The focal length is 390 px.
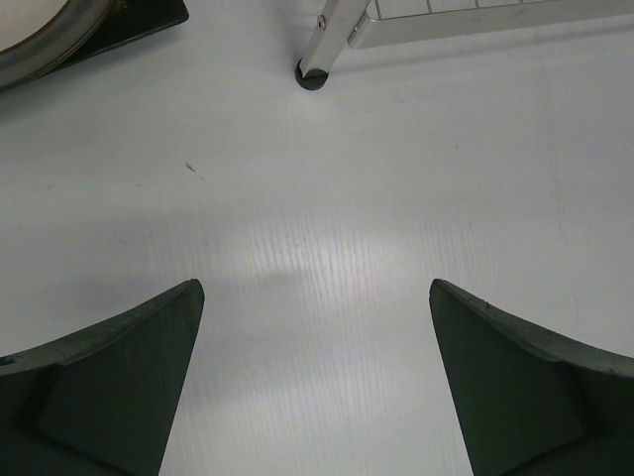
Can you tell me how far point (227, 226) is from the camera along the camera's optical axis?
0.262m

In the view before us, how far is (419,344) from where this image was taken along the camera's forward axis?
11.52 inches

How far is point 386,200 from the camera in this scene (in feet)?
0.958

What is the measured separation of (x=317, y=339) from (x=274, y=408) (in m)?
0.054

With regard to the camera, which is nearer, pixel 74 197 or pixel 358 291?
pixel 74 197

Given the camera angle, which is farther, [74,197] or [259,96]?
[259,96]

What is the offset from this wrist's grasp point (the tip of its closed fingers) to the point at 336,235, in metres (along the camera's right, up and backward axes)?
(0.014, 0.023, -0.131)

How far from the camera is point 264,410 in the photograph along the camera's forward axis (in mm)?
262

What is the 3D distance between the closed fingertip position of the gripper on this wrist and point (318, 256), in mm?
127

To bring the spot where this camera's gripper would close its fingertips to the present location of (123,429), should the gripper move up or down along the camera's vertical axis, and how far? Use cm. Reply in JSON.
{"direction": "down", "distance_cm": 2.6}

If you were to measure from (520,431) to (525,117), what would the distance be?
314 millimetres

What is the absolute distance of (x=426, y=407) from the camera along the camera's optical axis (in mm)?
292

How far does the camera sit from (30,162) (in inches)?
9.24

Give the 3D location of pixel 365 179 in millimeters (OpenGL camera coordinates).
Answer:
(33, 48, -288)

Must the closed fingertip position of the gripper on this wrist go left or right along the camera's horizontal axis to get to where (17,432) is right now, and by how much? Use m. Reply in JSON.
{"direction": "left", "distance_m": 0.045}

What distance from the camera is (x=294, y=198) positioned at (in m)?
0.275

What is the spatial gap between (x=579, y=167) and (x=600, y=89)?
78 mm

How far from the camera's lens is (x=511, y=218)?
12.54 inches

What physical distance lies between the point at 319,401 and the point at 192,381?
0.287 feet

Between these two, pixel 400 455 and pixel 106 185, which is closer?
pixel 106 185

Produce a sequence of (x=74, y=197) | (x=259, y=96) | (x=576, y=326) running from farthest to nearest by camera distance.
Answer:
(x=576, y=326) → (x=259, y=96) → (x=74, y=197)

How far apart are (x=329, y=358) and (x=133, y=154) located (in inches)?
7.48

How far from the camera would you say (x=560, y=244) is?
0.329 metres

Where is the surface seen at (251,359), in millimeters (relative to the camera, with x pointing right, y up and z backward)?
(-46, -77, -261)

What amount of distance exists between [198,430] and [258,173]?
175mm

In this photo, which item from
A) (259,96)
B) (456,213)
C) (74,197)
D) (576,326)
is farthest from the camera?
(576,326)

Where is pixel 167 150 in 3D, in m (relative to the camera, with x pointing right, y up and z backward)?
(-0.100, 0.062, -0.255)
